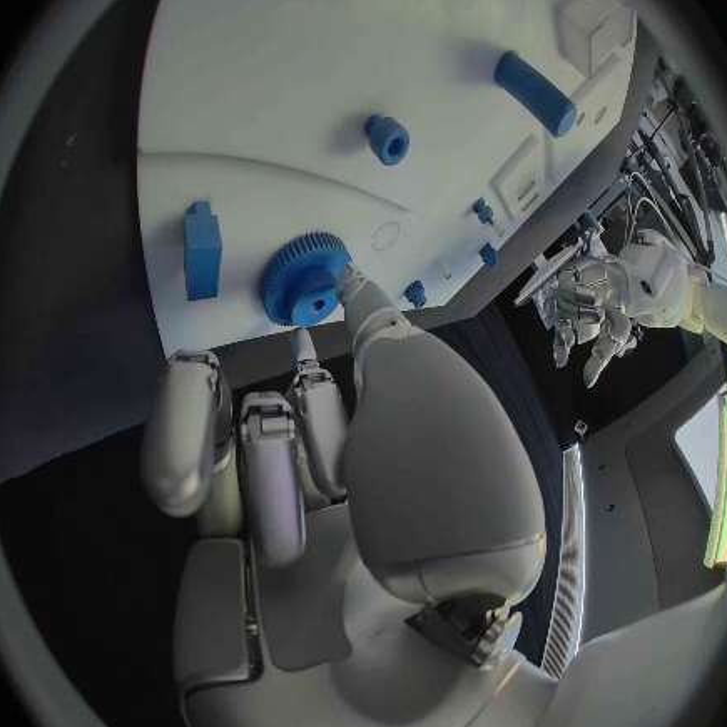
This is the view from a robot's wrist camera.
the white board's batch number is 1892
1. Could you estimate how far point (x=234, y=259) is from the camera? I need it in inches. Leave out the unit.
3.8
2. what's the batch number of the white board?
1892
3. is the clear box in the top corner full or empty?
it looks empty.
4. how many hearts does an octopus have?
an octopus has three hearts.
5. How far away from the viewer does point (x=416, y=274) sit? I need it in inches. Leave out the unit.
8.9
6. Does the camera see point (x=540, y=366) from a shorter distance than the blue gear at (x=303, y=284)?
no
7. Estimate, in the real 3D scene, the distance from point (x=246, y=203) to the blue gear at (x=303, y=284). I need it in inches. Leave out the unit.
1.8
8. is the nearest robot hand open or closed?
it's partly closed, with the thumb and a finger up against a part.
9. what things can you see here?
robot hands, a white board, blue gear and other blue parts
